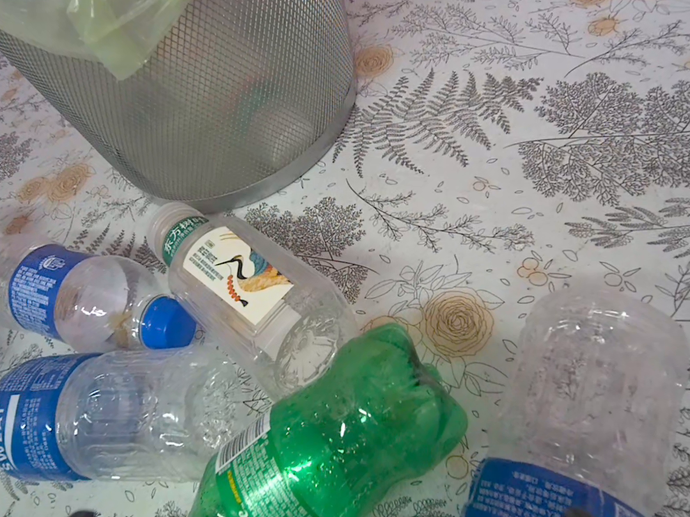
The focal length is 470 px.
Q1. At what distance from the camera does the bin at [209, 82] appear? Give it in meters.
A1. 0.28 m.

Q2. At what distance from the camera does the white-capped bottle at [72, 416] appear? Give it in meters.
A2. 0.22 m.

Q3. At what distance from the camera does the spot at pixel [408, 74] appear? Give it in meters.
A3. 0.38 m.

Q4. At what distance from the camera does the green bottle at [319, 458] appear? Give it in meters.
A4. 0.18 m.

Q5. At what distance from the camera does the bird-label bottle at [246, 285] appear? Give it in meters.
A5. 0.23 m.

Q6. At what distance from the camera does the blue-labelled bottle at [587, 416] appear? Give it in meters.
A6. 0.17 m.

